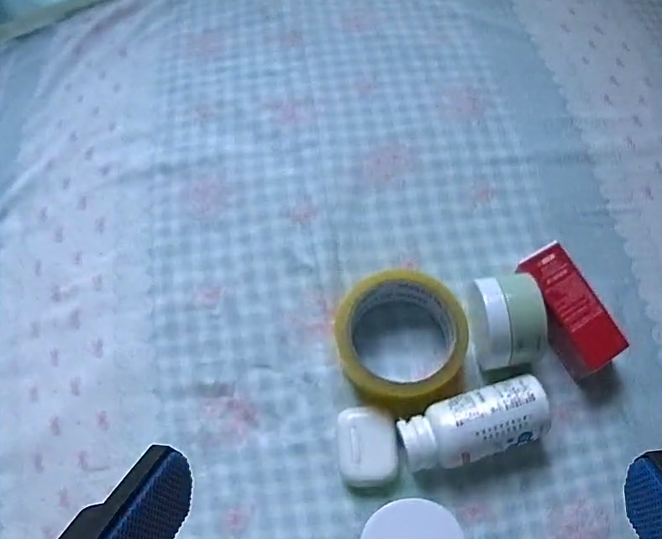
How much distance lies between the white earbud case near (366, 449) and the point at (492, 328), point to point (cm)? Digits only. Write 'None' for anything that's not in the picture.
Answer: 12.2
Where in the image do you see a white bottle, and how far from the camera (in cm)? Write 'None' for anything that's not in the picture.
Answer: (478, 422), 32.6 cm
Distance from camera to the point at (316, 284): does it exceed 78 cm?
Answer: no
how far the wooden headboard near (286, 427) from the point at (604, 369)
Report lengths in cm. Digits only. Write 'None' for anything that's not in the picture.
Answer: None
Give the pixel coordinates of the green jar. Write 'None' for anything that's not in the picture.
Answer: (507, 323)
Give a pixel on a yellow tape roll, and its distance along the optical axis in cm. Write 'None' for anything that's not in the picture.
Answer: (402, 335), 39.9 cm
